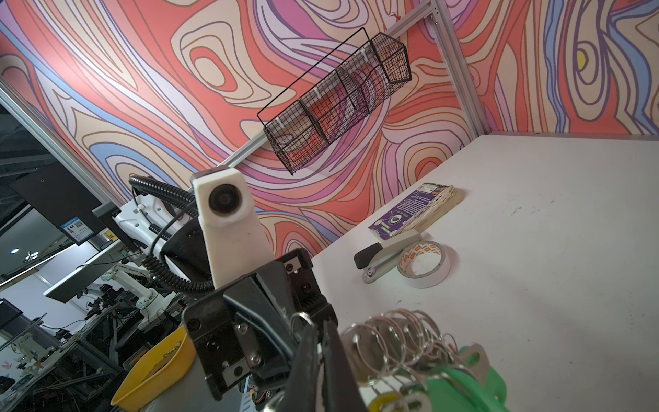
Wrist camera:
### Along the gripper's forward direction, how far do the fingertips have left to the tape roll? Use a full sentence.
Along the tool axis, the tape roll sits beyond the tool tip by 27.6 cm.

### What's the left-right separation from the fingertips to the tape roll? Use a full sentence.
Laterally, the tape roll lies away from the gripper tips by 20.8 cm to the right.

